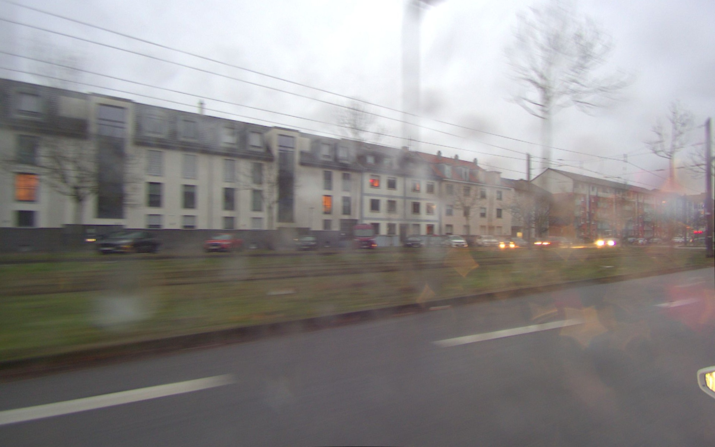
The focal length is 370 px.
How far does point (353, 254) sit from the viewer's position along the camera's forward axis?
1916cm

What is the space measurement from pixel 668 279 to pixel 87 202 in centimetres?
3783

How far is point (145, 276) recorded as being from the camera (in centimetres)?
936

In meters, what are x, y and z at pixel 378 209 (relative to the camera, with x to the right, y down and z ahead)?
(2.50, -2.09, 48.71)

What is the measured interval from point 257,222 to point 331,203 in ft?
31.2

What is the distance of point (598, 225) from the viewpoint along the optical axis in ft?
224

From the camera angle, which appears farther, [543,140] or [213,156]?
[213,156]

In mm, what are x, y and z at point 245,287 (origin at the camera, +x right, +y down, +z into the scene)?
(-2334, 1193, 7490)

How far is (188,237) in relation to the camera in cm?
3518

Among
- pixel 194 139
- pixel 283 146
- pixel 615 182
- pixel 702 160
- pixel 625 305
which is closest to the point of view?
pixel 625 305

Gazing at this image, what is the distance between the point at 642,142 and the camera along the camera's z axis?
20.9m

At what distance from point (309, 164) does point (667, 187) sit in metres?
32.5

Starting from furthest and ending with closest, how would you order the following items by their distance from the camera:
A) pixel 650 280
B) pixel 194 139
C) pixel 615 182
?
pixel 615 182 → pixel 194 139 → pixel 650 280

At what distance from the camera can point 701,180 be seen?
22861 millimetres

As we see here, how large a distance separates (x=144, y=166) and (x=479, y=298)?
3405 cm

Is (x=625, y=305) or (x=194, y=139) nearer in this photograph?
(x=625, y=305)

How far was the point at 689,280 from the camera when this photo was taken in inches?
454

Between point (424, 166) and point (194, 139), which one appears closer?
point (194, 139)

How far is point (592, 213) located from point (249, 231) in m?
62.8

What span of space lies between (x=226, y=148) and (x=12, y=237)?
700 inches

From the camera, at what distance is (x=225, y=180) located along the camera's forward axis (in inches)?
1463

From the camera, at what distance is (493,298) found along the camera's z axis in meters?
8.03

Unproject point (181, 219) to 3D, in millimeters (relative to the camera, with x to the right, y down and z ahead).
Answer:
(-17000, -627, 34823)
